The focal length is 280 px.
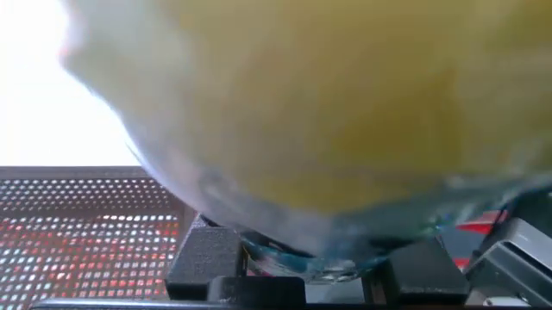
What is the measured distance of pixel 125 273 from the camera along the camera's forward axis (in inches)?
14.09

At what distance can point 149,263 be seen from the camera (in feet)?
1.197

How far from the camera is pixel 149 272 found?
359 mm

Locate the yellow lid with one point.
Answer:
[346, 102]

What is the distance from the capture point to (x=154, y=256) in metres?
0.369

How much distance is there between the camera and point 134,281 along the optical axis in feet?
1.162

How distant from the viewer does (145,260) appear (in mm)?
366
